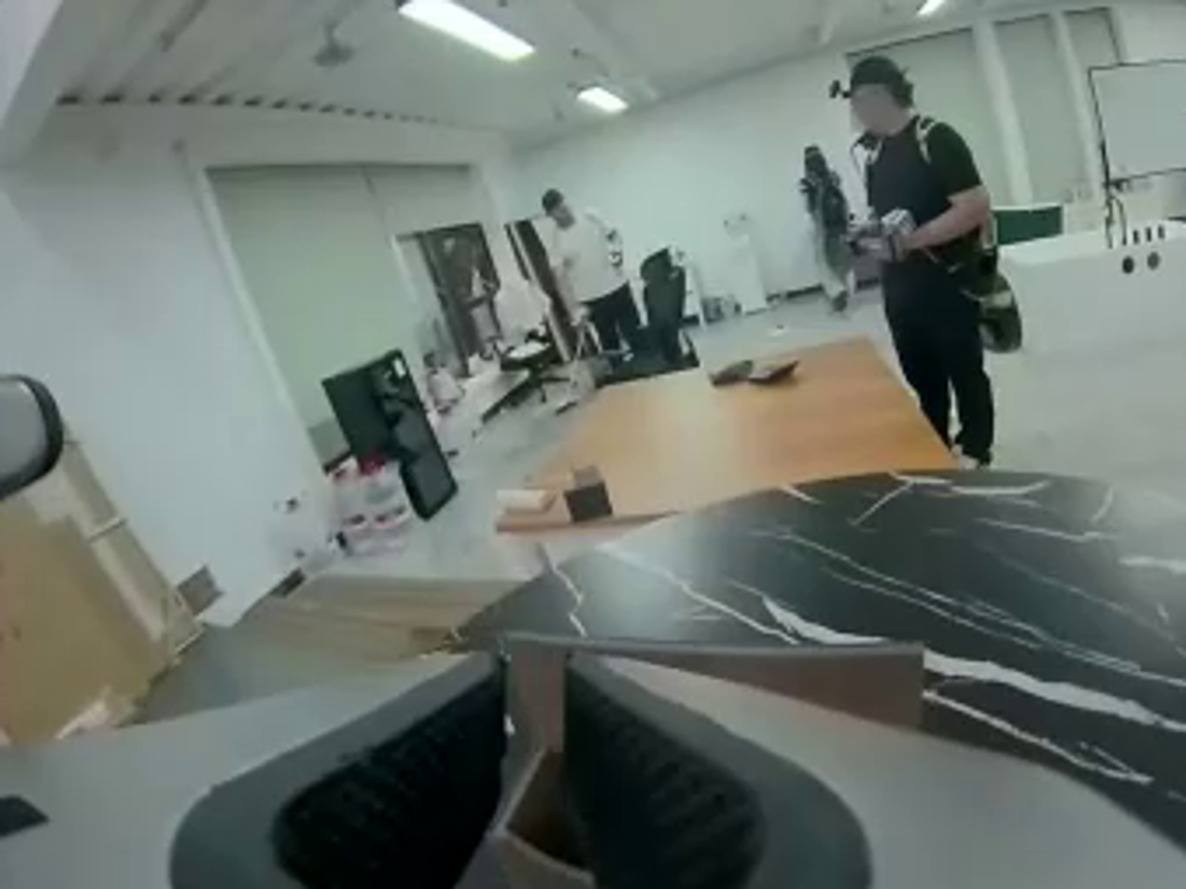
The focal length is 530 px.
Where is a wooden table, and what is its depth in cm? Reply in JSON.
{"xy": [757, 407], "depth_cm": 147.4}
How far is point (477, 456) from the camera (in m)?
4.328
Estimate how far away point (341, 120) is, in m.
3.882
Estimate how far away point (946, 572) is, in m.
0.367
